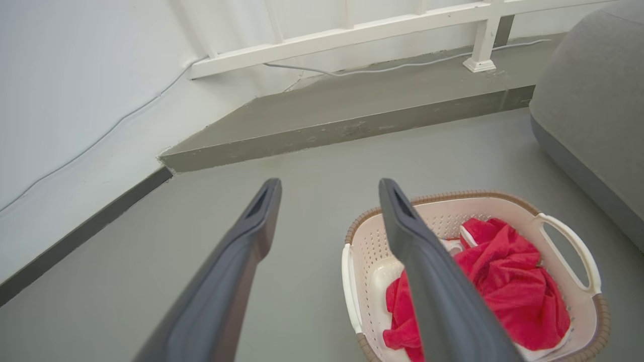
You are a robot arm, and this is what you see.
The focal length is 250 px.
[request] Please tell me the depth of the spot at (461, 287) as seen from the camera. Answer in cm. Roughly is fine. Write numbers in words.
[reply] six centimetres
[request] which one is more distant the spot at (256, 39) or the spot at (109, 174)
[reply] the spot at (256, 39)
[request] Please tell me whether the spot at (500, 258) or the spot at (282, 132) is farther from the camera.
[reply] the spot at (282, 132)
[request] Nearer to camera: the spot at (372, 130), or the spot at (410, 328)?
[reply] the spot at (410, 328)
